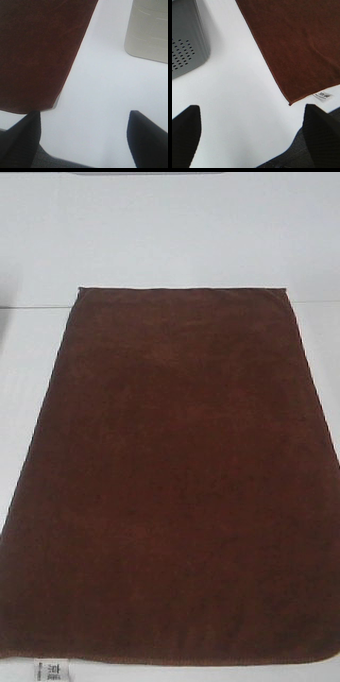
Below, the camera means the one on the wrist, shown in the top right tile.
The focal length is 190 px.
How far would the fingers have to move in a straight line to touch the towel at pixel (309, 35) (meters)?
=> Roughly 0.378 meters.
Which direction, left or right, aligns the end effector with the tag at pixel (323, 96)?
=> Easy: right.
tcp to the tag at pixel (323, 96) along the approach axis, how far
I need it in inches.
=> About 9.0 inches.
